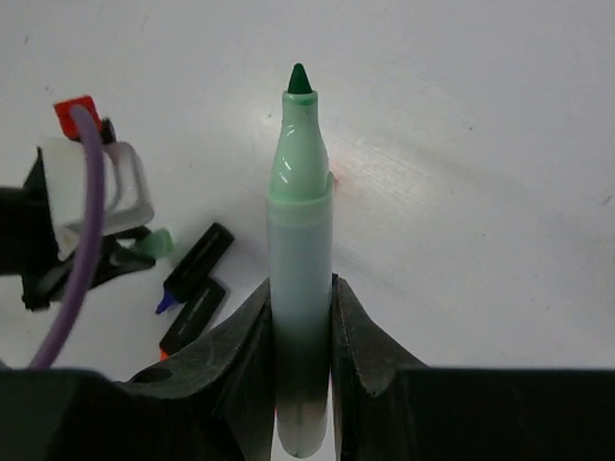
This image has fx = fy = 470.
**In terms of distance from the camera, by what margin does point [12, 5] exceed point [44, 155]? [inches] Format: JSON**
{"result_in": 12}

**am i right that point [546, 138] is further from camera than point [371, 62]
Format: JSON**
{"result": false}

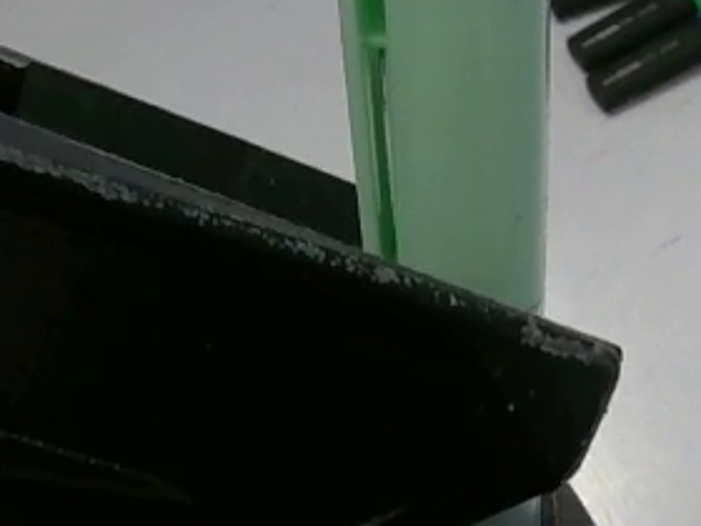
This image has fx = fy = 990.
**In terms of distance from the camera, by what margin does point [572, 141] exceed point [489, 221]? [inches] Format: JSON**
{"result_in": 18}

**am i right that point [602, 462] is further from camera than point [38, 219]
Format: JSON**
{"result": true}

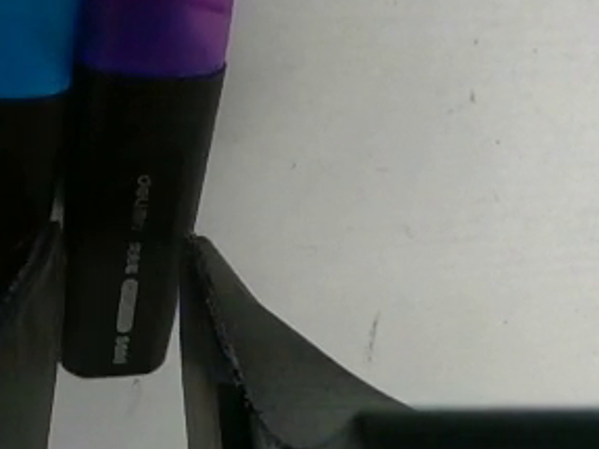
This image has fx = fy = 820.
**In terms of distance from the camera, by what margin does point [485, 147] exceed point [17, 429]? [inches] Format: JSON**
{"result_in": 4}

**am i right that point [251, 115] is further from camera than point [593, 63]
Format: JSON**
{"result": false}

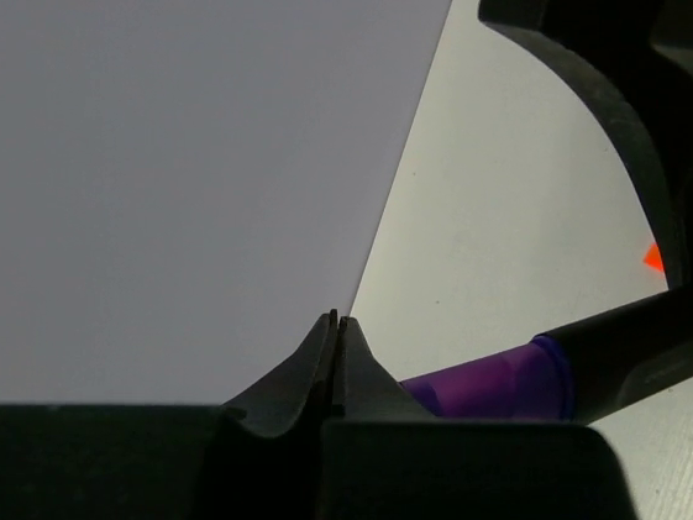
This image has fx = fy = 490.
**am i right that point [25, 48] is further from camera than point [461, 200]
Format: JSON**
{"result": false}

